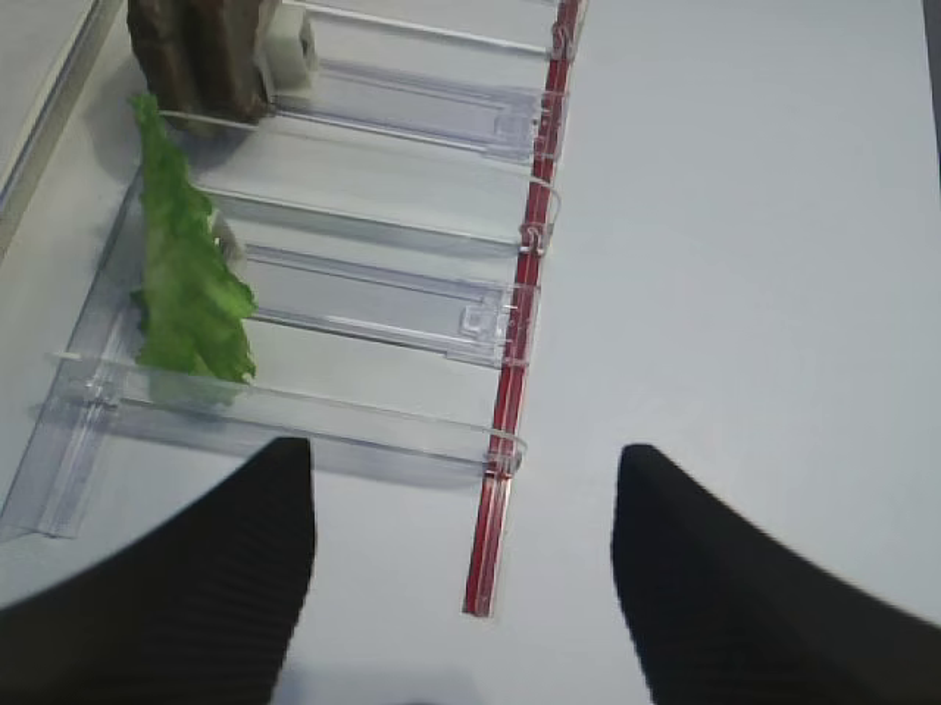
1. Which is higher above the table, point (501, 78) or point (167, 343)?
Point (167, 343) is higher.
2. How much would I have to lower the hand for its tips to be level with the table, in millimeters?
I'd estimate 174 millimeters.
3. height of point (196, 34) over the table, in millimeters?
Its height is 72 millimeters.
